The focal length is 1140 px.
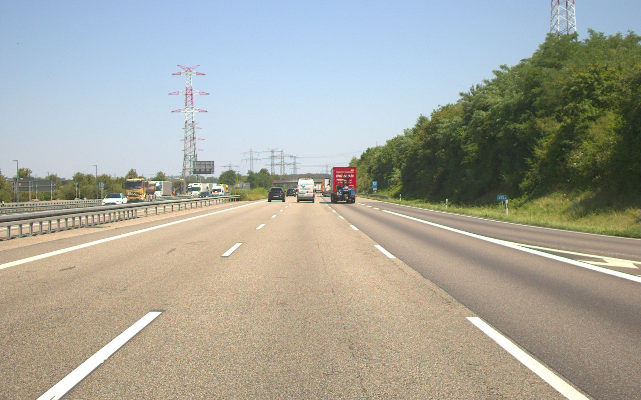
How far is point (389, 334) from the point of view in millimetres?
12102

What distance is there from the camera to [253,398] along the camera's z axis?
27.6 ft

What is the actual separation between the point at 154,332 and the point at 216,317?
5.16 feet

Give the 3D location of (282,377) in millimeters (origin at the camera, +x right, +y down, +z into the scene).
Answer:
(-294, 1472, 9337)

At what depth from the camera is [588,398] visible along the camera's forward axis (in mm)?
8559

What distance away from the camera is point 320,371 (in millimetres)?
9781

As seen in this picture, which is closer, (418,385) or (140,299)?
(418,385)

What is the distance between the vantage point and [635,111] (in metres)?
56.3

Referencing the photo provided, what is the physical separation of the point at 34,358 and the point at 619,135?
177 ft

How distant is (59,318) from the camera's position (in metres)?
13.4

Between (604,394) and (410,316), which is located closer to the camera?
(604,394)

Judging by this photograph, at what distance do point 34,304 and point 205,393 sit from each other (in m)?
6.87

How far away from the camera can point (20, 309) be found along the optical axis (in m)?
14.3

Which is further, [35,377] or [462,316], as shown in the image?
[462,316]

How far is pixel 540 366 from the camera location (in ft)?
33.1

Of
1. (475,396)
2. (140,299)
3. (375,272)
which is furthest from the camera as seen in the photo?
(375,272)

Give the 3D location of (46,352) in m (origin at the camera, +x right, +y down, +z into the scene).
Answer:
(-2.52, 1.44, 10.58)

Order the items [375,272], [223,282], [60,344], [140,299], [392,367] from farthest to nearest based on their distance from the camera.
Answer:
[375,272] > [223,282] > [140,299] > [60,344] > [392,367]

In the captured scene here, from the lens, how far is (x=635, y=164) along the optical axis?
178 feet

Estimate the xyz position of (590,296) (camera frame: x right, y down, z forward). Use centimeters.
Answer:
(407, 150, 1713)

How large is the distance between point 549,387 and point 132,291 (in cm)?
901

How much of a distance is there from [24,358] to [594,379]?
16.3 ft

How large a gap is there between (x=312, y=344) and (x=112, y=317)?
3.10m
